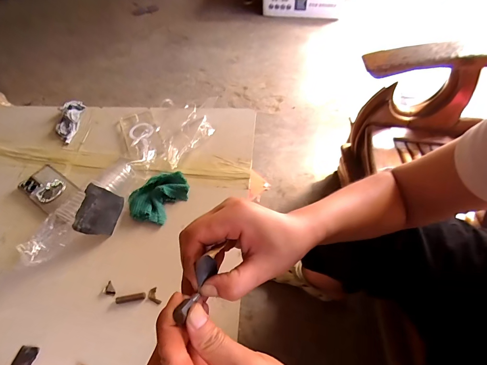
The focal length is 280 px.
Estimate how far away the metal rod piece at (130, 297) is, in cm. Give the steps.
Opposite edges: (115, 301), (145, 295)
True span ≈ 5.1 cm
Span in pixels = √((145 - 115)² + (301 - 295)²) = 31 px
Depth = focal length · true span / span in pixels = 280 · 5.1 / 31 = 46.1 cm
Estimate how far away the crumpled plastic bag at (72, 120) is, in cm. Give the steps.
Opposite edges: (79, 101), (64, 143)
True span ≈ 11.4 cm
Span in pixels = √((79 - 64)² + (143 - 101)²) = 45 px
Depth = focal length · true span / span in pixels = 280 · 11.4 / 45 = 70.9 cm
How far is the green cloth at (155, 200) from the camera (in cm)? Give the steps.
Opposite edges: (181, 172), (136, 220)
True span ≈ 12.9 cm
Span in pixels = √((181 - 136)² + (220 - 172)²) = 66 px
Depth = focal length · true span / span in pixels = 280 · 12.9 / 66 = 54.7 cm
